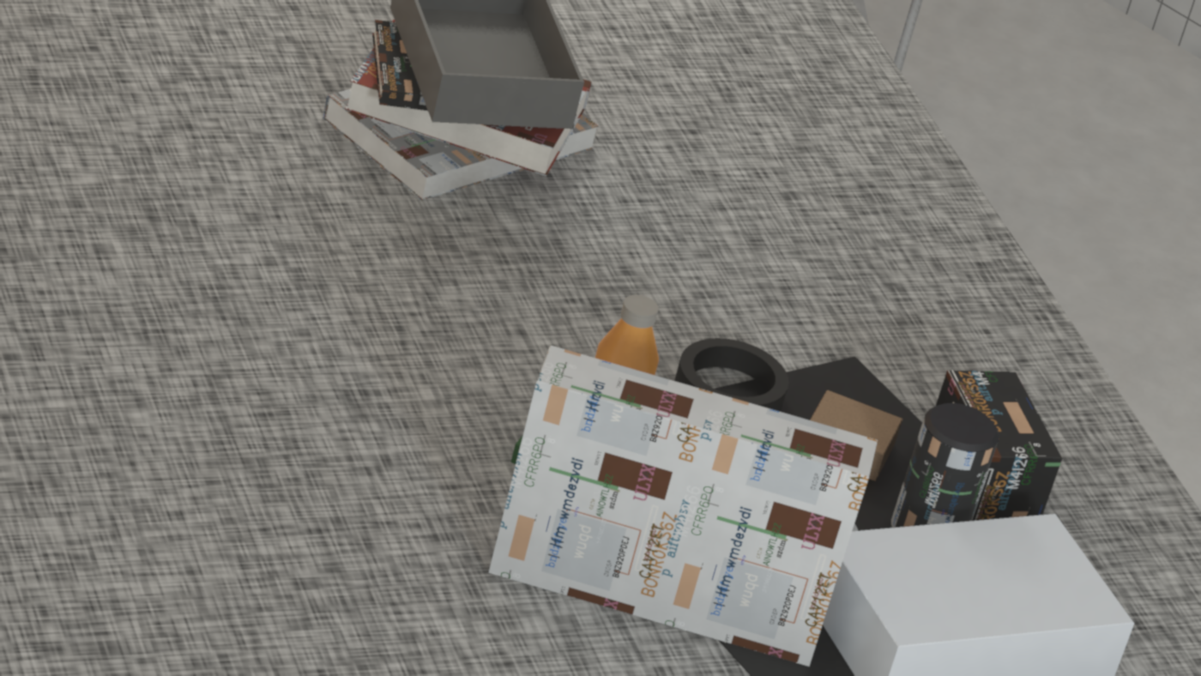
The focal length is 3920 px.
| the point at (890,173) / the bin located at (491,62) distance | 1.4 ft |
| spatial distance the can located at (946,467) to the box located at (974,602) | 0.5 ft |
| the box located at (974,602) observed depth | 10.6 ft |
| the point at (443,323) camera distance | 11.5 ft |
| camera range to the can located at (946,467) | 10.9 ft |
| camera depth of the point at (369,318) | 11.5 ft |
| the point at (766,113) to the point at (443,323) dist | 1.9 ft |
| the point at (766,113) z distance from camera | 12.9 ft |
